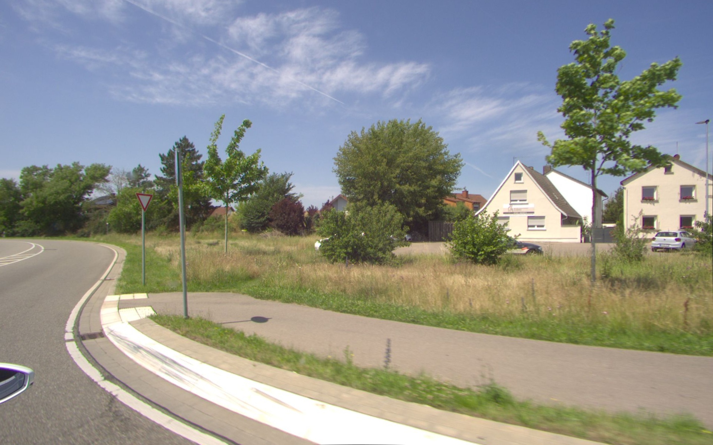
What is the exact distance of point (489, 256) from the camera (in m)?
14.7

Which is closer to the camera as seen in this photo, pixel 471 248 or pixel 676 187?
pixel 471 248

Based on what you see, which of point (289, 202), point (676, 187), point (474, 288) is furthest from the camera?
point (289, 202)

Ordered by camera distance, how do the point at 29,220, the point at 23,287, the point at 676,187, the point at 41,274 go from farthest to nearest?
the point at 29,220, the point at 676,187, the point at 41,274, the point at 23,287

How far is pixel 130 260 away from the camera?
59.8 ft

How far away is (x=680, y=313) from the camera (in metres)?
5.87

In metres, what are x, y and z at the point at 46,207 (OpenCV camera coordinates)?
(-49.00, -3.28, 57.55)

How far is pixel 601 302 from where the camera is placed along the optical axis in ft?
23.1

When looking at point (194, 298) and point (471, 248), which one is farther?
point (471, 248)

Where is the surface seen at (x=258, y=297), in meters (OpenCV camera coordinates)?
(-2.50, 1.66, 9.25)

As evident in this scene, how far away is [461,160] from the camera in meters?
40.3

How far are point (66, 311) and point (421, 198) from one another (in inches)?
1335

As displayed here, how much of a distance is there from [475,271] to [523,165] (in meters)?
30.4

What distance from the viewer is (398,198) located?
39400 millimetres

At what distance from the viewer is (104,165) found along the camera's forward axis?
62949 millimetres

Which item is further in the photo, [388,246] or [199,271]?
[388,246]

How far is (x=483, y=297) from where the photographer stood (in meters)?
7.29

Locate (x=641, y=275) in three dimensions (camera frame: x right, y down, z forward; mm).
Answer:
(8119, 1265, 10388)

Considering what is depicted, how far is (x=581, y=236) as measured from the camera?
36407 mm

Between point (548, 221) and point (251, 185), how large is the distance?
31.2 meters

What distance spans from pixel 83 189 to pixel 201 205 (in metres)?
23.0

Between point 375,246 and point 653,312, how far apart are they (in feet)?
30.6

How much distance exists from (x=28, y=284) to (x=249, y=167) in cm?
962
